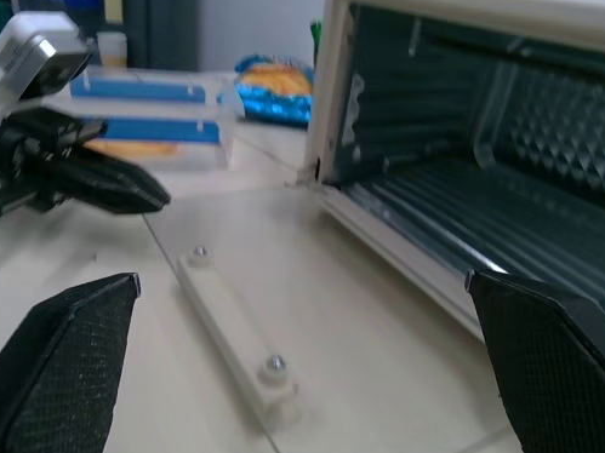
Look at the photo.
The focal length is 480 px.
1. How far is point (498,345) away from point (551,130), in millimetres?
They're about 418mm apart.
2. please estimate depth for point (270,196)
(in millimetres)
Around 453mm.
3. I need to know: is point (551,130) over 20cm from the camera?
yep
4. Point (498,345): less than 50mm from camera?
nope
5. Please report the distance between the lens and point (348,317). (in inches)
11.7in or so.
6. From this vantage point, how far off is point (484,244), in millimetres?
Close to 346mm.
